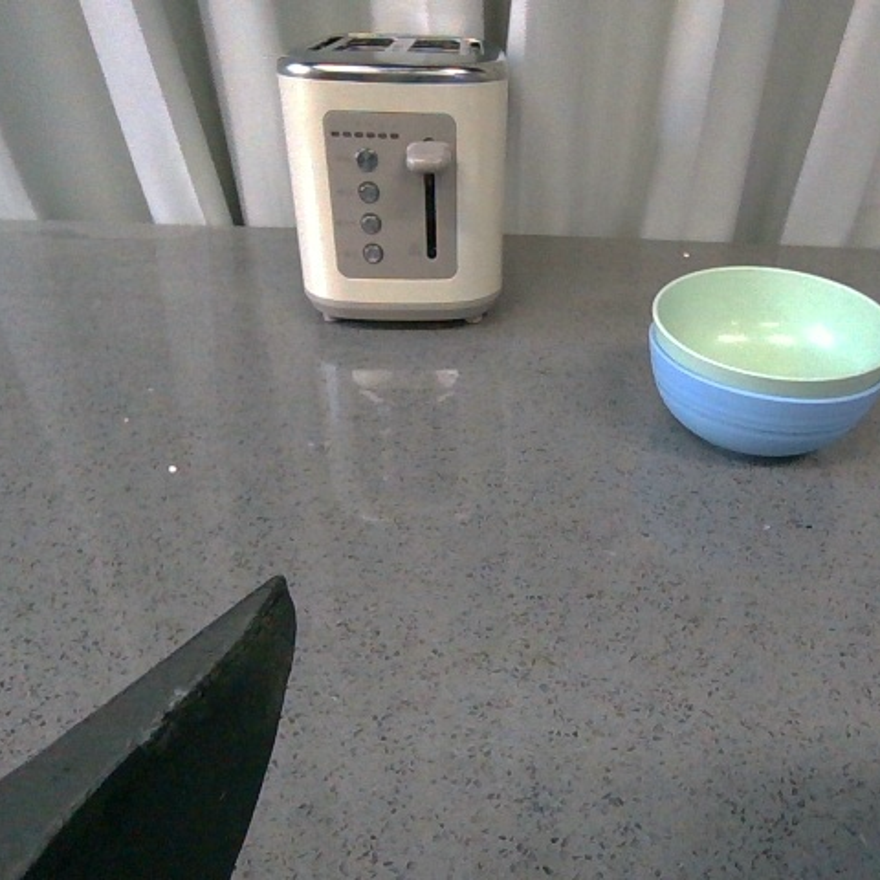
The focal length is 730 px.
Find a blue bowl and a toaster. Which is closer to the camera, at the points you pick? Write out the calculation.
Blue bowl: pixel (750, 422), depth ~ 38.5 cm
Toaster: pixel (396, 120), depth ~ 46.3 cm
Compare the depths: 38.5 < 46.3
Answer: blue bowl
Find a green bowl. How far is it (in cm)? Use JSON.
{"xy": [754, 329], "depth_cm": 48.1}
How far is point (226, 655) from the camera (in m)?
0.080
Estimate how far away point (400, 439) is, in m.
0.425
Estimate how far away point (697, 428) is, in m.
0.413
